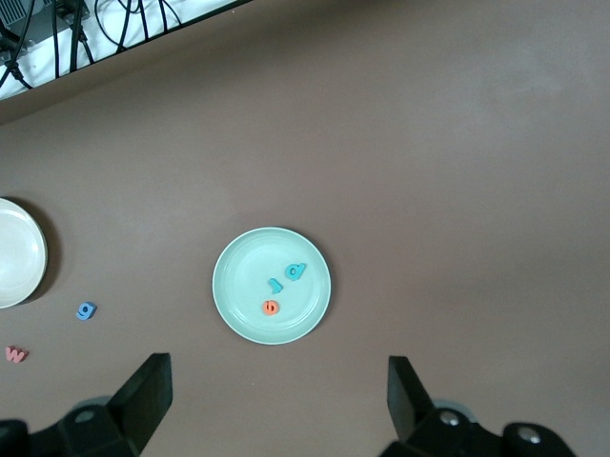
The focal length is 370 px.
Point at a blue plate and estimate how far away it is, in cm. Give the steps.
Position in the image: (270, 264)
Opposite edges: (213, 286), (330, 286)
Span in the image = 330 - 213 = 117 px
Actual span ≈ 19.7 cm
Depth = focal length · actual span / span in the image = 370 · 19.7 / 117 = 62.3 cm
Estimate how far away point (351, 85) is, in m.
0.607
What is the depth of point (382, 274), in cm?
62.4
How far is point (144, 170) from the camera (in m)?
0.641
